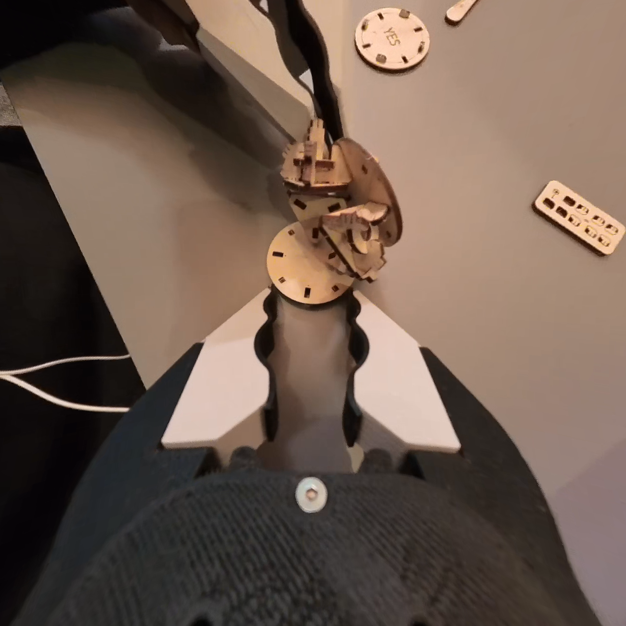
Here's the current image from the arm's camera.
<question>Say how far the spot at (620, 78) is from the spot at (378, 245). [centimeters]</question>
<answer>24.6</answer>
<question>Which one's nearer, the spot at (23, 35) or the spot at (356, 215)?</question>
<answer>spot at (356, 215)</answer>
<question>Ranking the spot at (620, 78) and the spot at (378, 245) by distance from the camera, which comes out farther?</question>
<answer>spot at (620, 78)</answer>
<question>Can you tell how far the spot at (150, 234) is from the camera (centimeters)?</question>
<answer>16.2</answer>
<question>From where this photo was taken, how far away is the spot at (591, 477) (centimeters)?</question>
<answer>14.0</answer>
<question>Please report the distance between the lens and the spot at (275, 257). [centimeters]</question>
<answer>15.3</answer>
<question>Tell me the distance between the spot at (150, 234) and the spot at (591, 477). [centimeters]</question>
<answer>28.4</answer>
